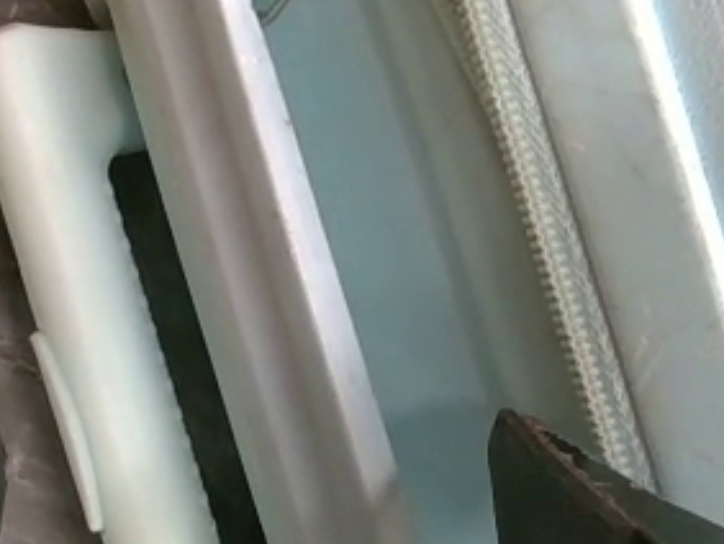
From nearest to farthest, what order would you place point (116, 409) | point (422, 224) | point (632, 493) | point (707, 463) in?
point (632, 493), point (707, 463), point (422, 224), point (116, 409)

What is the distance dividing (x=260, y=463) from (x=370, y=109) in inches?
2.28

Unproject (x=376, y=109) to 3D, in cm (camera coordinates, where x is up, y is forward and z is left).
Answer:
(2.5, 15.8, -0.2)

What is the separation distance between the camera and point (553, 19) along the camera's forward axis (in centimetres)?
13.9

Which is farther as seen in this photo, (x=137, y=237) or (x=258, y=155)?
(x=137, y=237)

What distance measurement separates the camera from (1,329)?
0.699ft

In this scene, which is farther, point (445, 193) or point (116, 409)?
point (116, 409)

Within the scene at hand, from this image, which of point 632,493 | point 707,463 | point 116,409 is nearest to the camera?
point 632,493

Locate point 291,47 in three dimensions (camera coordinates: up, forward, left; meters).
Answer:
(0.036, 0.162, 0.012)

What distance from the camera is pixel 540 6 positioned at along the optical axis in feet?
0.46

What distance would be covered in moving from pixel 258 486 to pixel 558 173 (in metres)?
0.07

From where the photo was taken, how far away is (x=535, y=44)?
0.462ft

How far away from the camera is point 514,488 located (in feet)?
0.45

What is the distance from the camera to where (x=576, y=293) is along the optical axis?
0.14m

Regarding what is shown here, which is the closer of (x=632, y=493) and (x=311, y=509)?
(x=632, y=493)

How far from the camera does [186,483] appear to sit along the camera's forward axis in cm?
18.7

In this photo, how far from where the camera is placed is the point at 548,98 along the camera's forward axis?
0.14 m

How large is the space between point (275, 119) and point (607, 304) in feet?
0.17

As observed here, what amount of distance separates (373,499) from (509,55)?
6.5 centimetres

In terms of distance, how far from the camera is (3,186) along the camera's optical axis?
0.622 feet

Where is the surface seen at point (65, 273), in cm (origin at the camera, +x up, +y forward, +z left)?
(0.0, 18.5, 5.6)

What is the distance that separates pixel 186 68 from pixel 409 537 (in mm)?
78

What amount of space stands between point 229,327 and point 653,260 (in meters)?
0.06
